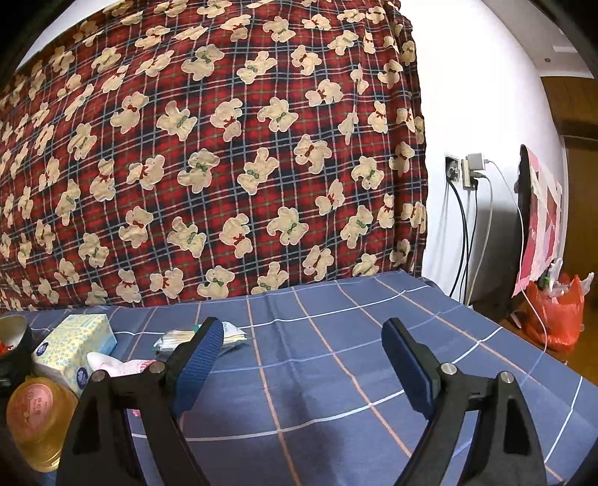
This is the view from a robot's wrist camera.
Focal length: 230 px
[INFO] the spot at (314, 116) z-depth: 37cm.
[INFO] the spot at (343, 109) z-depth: 37cm.
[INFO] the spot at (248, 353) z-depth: 27cm.
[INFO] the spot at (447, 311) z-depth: 32cm.
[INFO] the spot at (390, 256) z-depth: 52cm.
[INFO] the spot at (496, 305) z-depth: 66cm.
